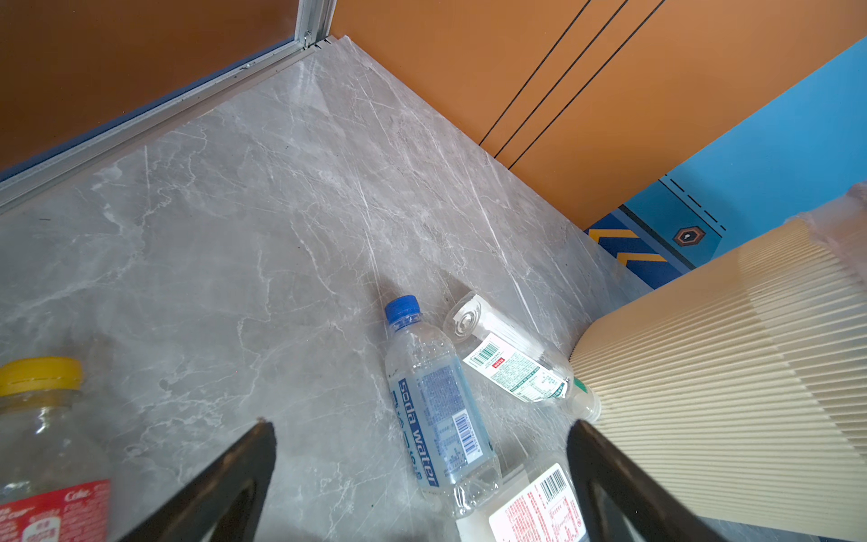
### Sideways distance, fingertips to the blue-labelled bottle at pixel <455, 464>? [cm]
2.6cm to the right.

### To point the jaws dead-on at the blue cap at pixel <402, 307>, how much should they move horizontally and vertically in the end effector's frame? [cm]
1.6cm to the left, 6.8cm down.

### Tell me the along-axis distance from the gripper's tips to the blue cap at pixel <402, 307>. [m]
0.171m.

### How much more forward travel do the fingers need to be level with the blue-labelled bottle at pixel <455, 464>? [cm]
7.6cm.

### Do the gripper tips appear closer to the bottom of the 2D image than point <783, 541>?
No.

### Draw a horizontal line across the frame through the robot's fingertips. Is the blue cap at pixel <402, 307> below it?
No.

